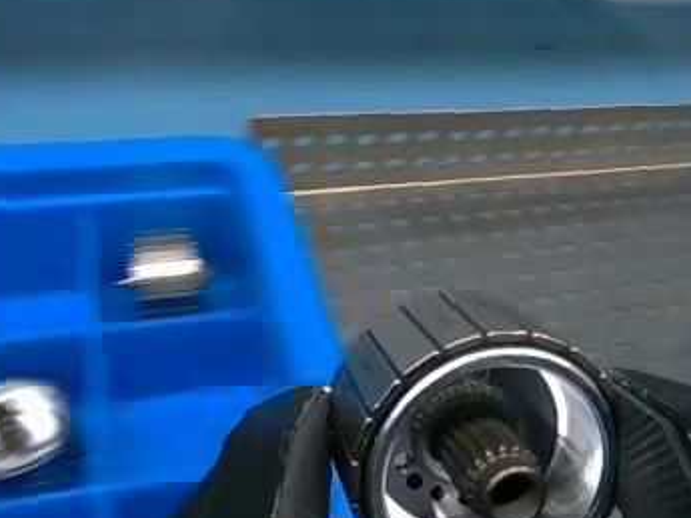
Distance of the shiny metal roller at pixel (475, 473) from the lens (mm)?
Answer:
91 millimetres
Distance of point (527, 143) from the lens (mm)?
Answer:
401 millimetres
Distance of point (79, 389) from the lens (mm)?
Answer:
255 millimetres
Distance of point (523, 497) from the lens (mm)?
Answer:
92 millimetres
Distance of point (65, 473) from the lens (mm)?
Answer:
240 millimetres
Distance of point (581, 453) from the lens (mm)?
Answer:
98 millimetres
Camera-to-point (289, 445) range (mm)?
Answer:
84 millimetres
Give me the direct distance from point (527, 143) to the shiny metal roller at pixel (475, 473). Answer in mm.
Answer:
330 millimetres
